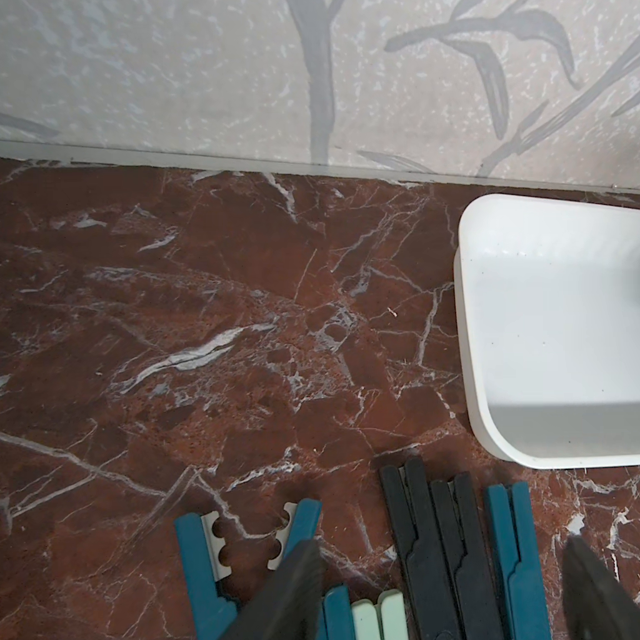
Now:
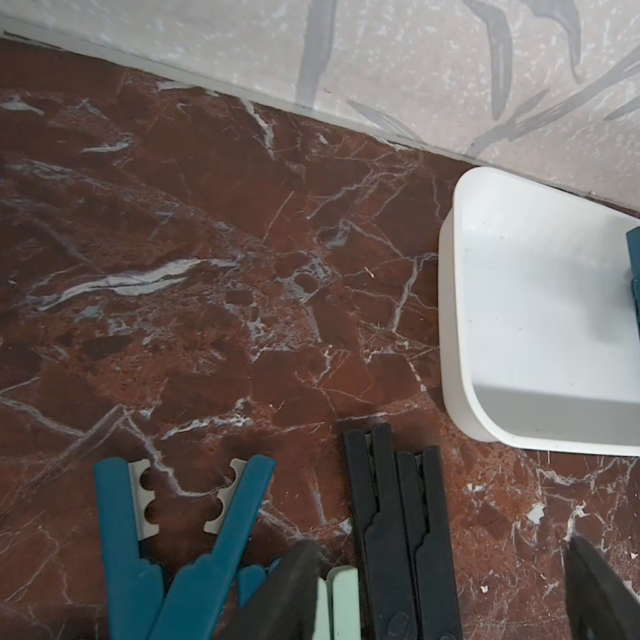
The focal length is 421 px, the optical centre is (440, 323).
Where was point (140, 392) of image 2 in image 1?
[206, 452]
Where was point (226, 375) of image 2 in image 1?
[274, 428]
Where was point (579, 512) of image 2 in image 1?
[621, 519]
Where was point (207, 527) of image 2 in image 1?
[270, 565]
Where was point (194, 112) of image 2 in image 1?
[224, 195]
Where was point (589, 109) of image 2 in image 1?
[594, 110]
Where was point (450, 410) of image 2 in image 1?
[476, 433]
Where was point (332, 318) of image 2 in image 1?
[361, 361]
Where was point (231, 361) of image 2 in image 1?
[277, 414]
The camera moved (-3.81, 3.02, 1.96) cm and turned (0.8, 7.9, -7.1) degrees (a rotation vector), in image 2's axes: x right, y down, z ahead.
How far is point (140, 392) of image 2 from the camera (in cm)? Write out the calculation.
Match in image 1: (206, 452)
Lens distortion: small, but non-square pixels can throw off triangulation
Depth by eye ≈ 28.4 cm
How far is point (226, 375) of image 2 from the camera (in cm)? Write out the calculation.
Match in image 1: (274, 428)
Lens distortion: small, but non-square pixels can throw off triangulation
Depth by eye ≈ 31.0 cm
